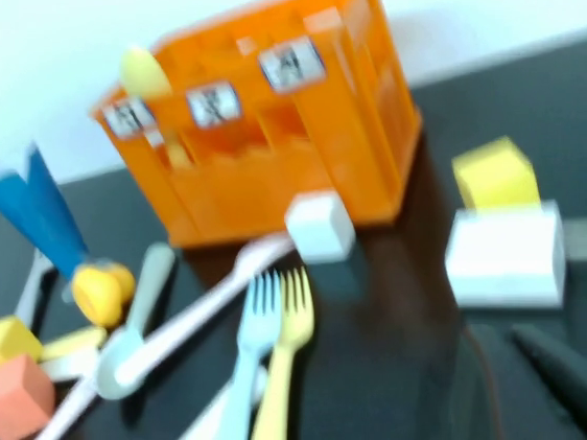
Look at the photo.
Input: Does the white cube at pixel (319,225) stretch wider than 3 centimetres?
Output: yep
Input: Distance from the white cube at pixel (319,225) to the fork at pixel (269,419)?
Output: approximately 14.2 centimetres
